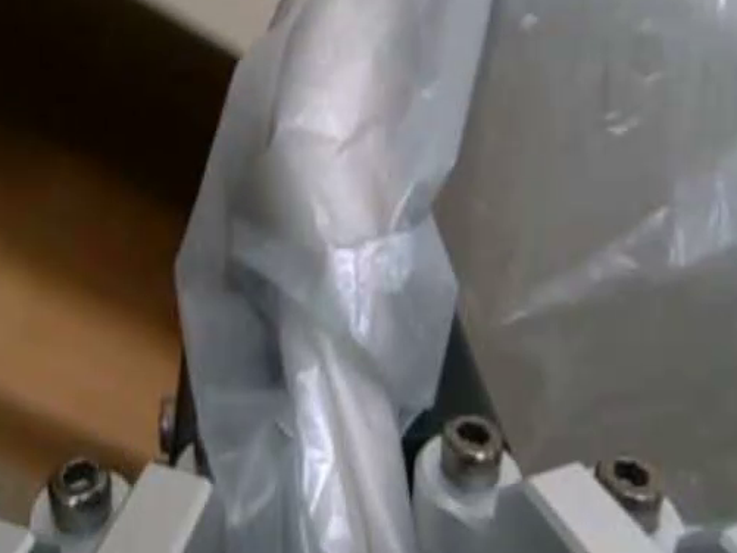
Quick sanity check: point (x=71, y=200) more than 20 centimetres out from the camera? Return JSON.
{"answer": true}

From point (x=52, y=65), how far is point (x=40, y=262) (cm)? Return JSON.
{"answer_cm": 17.3}

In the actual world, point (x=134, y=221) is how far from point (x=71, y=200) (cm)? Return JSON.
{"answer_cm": 4.7}

